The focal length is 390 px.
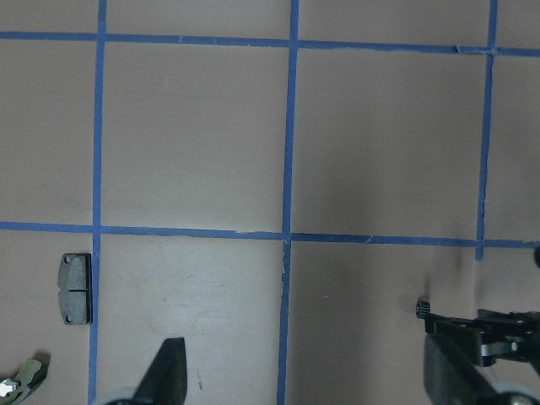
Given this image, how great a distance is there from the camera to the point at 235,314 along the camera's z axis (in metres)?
0.496

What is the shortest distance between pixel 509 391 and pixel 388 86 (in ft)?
1.372

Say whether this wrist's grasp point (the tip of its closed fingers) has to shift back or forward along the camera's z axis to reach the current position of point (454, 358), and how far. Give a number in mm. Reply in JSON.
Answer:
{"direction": "back", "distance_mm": 35}

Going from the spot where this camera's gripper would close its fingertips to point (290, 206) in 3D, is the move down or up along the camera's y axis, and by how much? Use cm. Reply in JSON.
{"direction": "up", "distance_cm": 5.3}

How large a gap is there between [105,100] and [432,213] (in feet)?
1.422

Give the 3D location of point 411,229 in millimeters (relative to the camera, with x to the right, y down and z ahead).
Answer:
(173, 36, 491)

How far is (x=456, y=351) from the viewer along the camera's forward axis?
12.9cm

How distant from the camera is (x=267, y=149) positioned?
489mm

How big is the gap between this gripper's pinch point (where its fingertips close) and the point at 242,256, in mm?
337

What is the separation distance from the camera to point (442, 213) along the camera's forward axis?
0.491 m

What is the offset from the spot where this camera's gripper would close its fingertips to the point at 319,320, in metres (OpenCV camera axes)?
(0.046, 0.092, 0.335)

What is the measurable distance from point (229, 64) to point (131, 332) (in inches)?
14.23

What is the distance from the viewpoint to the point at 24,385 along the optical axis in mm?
472

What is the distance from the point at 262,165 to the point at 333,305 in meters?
0.199

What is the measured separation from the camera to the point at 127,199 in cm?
49.2

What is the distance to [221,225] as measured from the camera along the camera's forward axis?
0.493 meters

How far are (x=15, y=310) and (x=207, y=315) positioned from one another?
24.7 cm

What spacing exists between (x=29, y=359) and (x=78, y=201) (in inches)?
8.10

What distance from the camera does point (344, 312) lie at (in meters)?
0.495

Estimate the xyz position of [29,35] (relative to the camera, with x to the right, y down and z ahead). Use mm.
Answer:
(-305, -208, 486)

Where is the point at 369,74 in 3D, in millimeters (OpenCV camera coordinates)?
(119, -158, 486)

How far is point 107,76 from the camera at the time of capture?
0.488 metres
